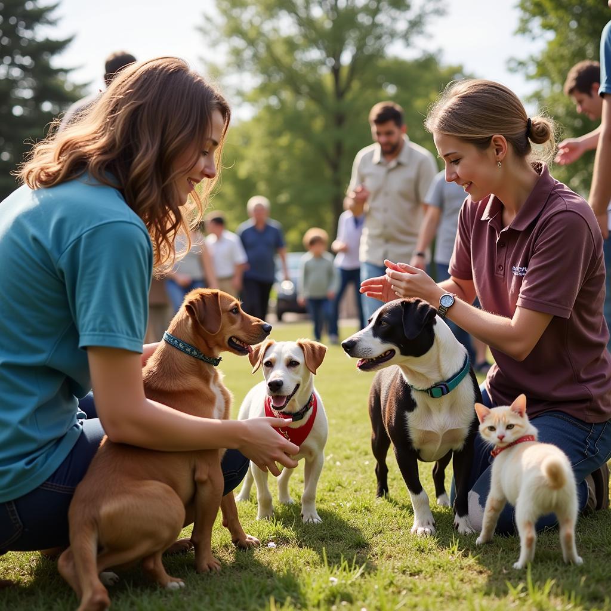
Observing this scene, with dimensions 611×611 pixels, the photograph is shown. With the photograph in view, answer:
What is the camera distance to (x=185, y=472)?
304cm

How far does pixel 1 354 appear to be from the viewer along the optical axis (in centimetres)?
269

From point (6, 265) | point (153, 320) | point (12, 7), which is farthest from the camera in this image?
point (12, 7)

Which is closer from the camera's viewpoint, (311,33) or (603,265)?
(603,265)

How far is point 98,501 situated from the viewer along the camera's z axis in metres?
2.68

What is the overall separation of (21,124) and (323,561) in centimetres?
3210

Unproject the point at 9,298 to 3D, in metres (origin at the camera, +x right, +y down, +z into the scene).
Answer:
(-1.12, -0.03, 2.68)

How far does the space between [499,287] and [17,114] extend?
105 feet

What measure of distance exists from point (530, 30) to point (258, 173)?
14372 mm

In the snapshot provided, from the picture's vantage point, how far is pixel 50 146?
3027 mm

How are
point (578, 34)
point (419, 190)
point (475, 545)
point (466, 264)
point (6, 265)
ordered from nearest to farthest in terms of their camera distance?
point (6, 265) → point (475, 545) → point (466, 264) → point (419, 190) → point (578, 34)

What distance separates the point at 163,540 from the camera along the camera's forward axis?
2795mm

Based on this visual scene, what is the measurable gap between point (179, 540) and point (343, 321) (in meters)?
20.5

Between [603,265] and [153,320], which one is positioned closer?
[603,265]

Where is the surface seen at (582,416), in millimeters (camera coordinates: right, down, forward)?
(1416, 566, 3611)

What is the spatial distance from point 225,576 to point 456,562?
3.34 ft

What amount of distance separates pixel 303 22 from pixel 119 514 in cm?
3447

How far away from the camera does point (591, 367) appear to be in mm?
3641

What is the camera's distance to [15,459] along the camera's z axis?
2.69 m

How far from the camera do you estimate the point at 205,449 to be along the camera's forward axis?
2.93 meters

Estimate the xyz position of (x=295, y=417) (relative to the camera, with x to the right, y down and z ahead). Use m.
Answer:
(-0.06, 0.67, 4.20)

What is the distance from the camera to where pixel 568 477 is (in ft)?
9.25

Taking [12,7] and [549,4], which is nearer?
[549,4]
